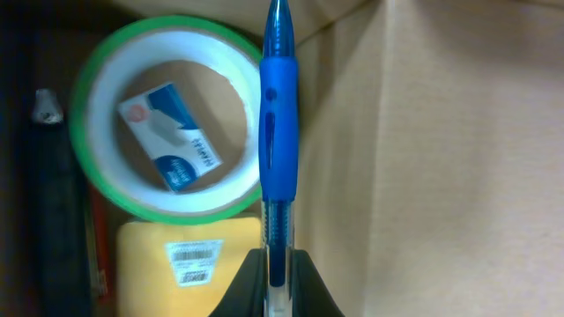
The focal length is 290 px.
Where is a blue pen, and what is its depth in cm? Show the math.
Position in the image: (278, 136)
Endpoints: (259, 158), (297, 158)
Apparent span = 297 − 259 = 38 px
Real span ≈ 1.1 cm
Depth = focal length × real span ÷ apparent span = 290 × 1.1 ÷ 38 = 8.4 cm
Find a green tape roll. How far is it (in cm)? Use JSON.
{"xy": [173, 22], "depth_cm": 11.7}
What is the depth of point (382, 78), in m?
0.10
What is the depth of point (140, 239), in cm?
15.5
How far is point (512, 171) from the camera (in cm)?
11.4
